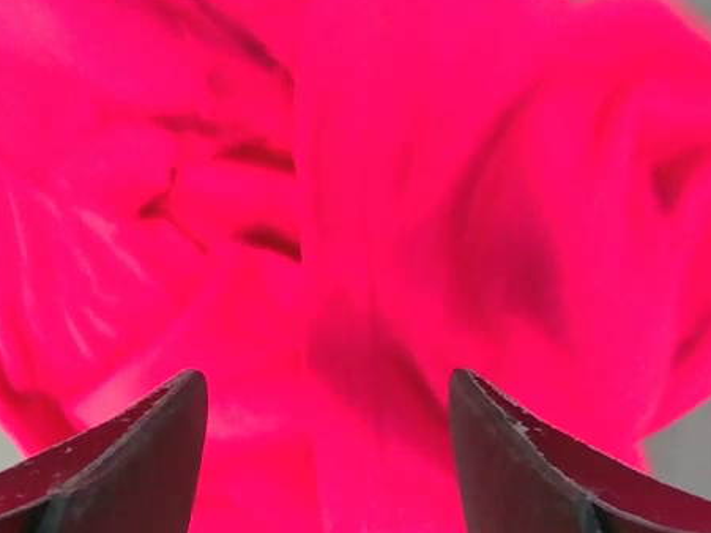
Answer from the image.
Q1. How far should I advance the hand so its fingertips are level with the red cloth seen at (327, 163), in mm?
A1. 65

